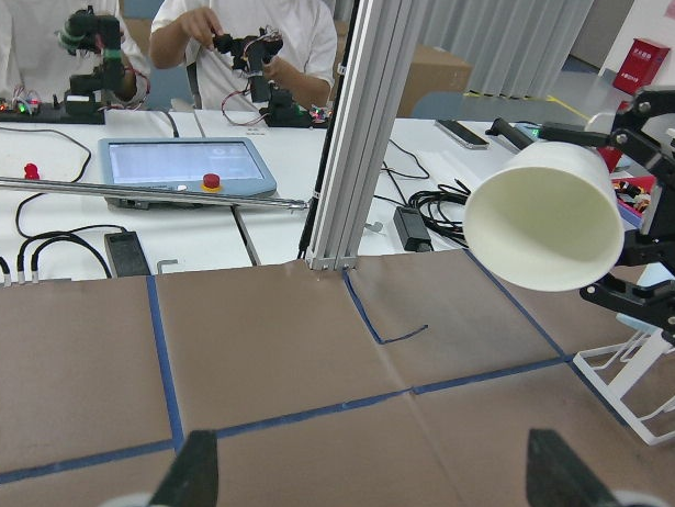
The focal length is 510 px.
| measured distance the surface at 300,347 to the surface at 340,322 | 70 mm |
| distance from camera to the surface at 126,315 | 565 mm |
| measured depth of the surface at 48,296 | 563 mm |
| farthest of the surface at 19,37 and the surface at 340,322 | The surface at 19,37 |
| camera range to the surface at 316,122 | 1283 mm |
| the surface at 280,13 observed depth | 1549 mm |
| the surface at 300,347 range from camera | 582 mm |
